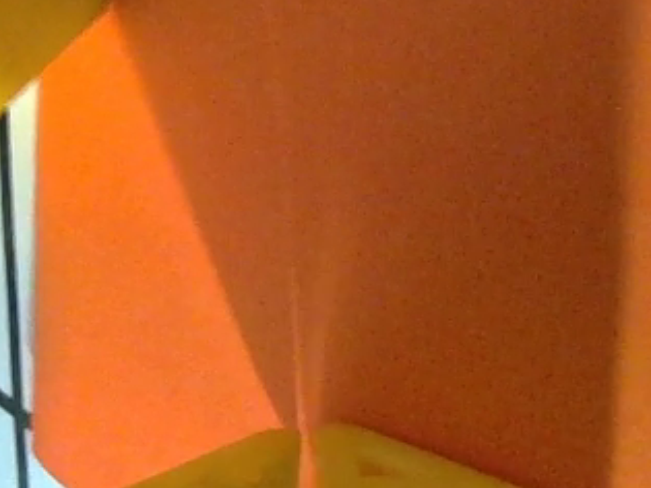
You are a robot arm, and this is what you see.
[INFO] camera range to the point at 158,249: 10.8cm.
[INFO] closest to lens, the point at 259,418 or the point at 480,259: The point at 480,259.
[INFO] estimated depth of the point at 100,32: 10.4cm.
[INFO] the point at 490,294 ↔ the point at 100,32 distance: 6.2cm.
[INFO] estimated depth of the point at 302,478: 9.8cm.
